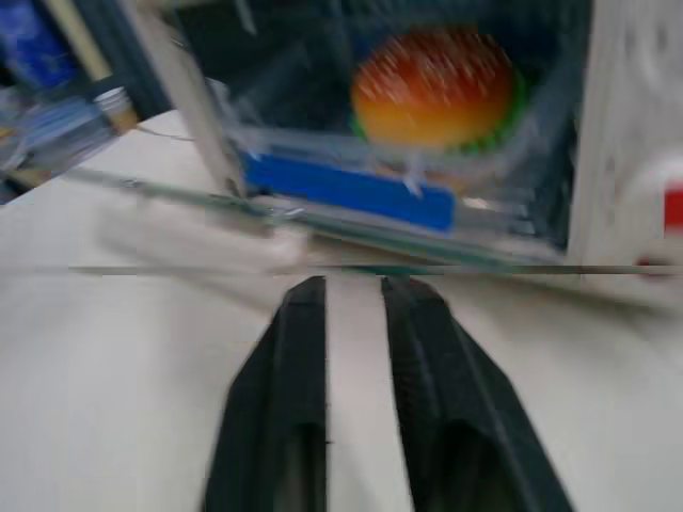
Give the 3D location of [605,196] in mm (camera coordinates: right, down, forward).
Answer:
(114, -24, 175)

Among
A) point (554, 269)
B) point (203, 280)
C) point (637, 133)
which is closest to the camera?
point (637, 133)

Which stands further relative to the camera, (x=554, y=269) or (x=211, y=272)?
(x=211, y=272)

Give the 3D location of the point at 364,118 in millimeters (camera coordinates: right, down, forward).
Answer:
(18, -83, 258)

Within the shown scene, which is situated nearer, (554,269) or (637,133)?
(637,133)

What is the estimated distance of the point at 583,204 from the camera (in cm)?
18.5

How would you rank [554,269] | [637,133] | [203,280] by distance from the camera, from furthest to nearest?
[203,280]
[554,269]
[637,133]

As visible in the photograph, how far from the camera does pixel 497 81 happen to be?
23.6 cm

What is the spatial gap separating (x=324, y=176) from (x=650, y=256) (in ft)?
0.578

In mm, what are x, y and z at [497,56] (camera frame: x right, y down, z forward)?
(96, -116, 246)

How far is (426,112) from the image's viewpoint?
237mm

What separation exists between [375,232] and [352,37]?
0.221 metres

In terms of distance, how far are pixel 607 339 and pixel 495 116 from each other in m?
0.128

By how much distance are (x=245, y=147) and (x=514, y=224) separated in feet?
0.671

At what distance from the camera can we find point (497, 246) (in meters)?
0.221

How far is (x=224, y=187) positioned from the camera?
335 millimetres

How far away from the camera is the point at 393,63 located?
254 mm

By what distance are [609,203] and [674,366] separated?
75mm

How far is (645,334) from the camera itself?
7.50 inches

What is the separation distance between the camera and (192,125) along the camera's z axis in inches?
12.11

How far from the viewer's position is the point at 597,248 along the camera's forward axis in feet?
0.632

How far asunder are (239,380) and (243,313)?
220 millimetres

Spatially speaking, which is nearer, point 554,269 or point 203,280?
point 554,269
